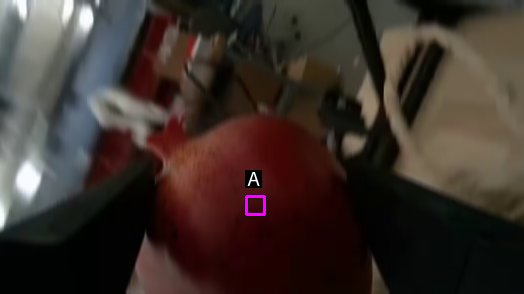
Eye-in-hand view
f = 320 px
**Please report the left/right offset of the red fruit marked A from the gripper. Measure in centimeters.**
0.3 centimetres left

